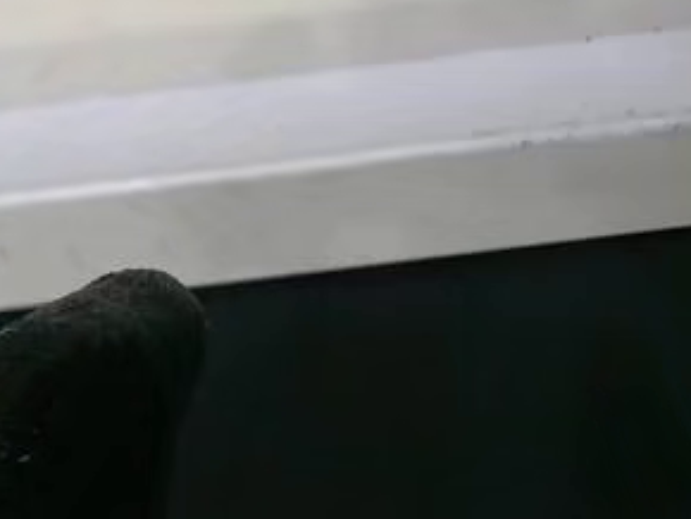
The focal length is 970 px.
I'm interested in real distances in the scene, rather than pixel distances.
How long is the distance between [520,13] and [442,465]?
0.090 m

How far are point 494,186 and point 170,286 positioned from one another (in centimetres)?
7.3

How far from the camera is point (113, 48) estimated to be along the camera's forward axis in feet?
0.633

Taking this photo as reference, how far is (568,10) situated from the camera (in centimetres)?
18.9

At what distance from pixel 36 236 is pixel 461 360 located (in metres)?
0.073

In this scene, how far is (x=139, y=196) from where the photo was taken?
0.155 m

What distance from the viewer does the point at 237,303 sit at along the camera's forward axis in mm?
178

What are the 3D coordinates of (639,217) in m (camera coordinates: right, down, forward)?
(0.052, -0.007, 0.167)

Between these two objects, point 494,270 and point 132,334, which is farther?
point 494,270

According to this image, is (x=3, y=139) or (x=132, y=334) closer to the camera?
(x=132, y=334)

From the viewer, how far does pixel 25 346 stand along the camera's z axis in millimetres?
79

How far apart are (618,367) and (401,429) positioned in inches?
1.49

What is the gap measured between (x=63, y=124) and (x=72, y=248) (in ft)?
0.140

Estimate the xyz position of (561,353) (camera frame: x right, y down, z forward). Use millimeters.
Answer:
(37, 16, 165)

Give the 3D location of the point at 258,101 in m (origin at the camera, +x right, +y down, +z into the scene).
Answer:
(-0.017, -0.032, 0.193)

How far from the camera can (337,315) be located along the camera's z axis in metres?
0.174

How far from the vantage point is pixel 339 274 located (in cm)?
17.9

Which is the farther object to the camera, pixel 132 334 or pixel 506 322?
pixel 506 322

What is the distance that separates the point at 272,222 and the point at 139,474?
8.5cm

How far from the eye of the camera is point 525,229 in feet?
0.549

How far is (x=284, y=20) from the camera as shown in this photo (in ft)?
0.623
